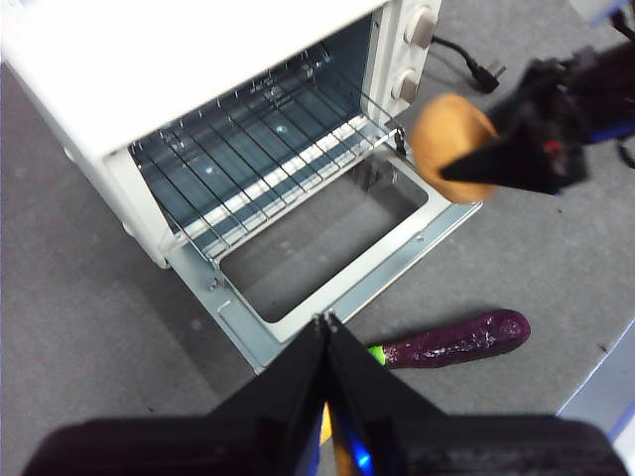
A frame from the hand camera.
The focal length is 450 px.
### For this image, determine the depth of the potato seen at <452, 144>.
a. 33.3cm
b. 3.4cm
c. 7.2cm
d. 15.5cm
a. 33.3cm

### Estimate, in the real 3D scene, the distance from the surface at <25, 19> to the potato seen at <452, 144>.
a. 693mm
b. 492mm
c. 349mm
c. 349mm

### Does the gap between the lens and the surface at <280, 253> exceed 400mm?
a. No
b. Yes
b. Yes

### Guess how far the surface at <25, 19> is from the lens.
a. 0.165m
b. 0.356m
b. 0.356m

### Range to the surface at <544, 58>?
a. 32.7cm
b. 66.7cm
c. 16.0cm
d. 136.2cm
b. 66.7cm

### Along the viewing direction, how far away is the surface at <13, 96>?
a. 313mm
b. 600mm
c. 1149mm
b. 600mm

